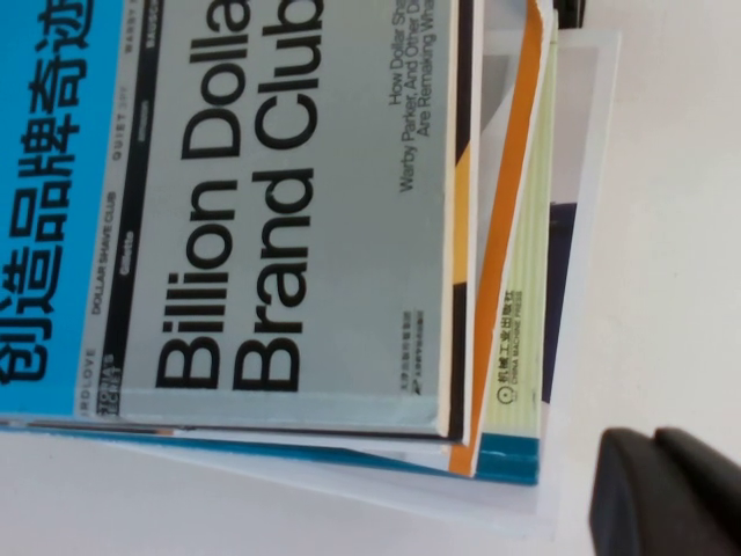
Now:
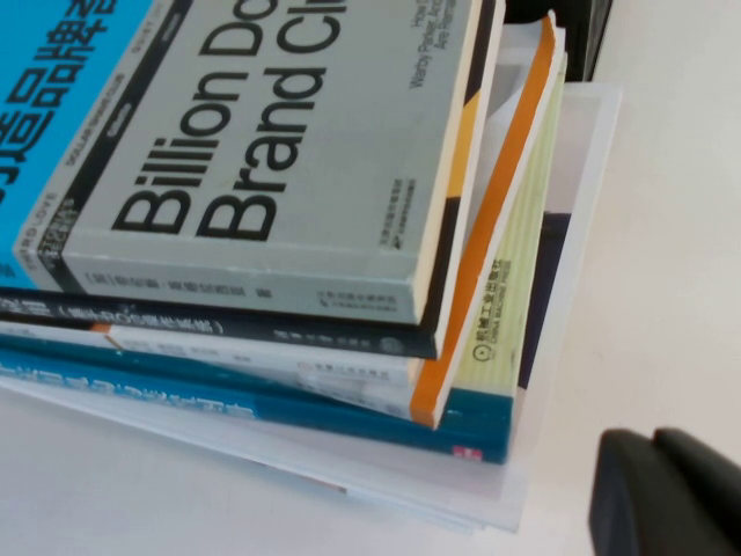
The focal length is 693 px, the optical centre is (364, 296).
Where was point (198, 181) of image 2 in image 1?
[220, 324]
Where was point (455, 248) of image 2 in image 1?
[468, 332]
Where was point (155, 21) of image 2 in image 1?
[125, 113]
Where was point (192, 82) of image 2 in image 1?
[185, 198]
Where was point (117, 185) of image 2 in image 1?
[147, 335]
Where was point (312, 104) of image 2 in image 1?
[307, 219]
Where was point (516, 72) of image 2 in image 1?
[505, 64]
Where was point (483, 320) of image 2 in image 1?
[502, 360]
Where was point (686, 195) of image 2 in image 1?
[695, 121]
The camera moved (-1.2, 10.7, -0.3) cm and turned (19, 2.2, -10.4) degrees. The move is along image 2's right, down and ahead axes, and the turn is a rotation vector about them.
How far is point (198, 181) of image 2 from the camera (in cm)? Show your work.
Same point in image 1: (220, 324)
Lens distortion: small
Without the rotation = (220, 324) rotated by (-19, -2.2, 10.4) degrees = (157, 534)
Disparity in y = 534 - 181 = 353 px
Pixels from centre = 534 - 296 = 238 px
Depth = (focal length * move down - pixels from centre * move ahead) / disparity = (693 * 10.7 - 238 * (-0.3)) / 353 = (7415.1 - (-71.4)) / 353 = 7486.5 / 353 = 21.2 cm
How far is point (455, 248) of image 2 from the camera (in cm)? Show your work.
Same point in image 1: (468, 332)
Lens distortion: small
Without the rotation = (468, 332) rotated by (-19, -2.2, 10.4) degrees = (417, 591)
Disparity in y = 591 - 248 = 343 px
Pixels from centre = 591 - 296 = 295 px
Depth = (focal length * move down - pixels from centre * move ahead) / disparity = (693 * 10.7 - 295 * (-0.3)) / 343 = (7415.1 - (-88.5)) / 343 = 7503.6 / 343 = 21.9 cm
